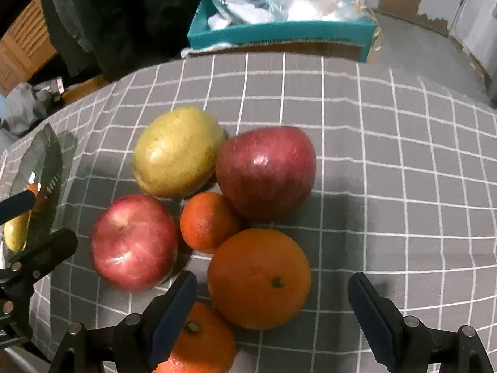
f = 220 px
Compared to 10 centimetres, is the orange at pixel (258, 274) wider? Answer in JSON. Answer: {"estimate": false}
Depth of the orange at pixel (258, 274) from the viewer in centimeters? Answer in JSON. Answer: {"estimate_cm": 11.8}
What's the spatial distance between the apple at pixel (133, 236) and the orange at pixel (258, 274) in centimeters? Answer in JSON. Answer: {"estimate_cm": 8.1}
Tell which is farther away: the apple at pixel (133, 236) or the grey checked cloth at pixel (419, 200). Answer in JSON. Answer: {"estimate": "grey checked cloth"}
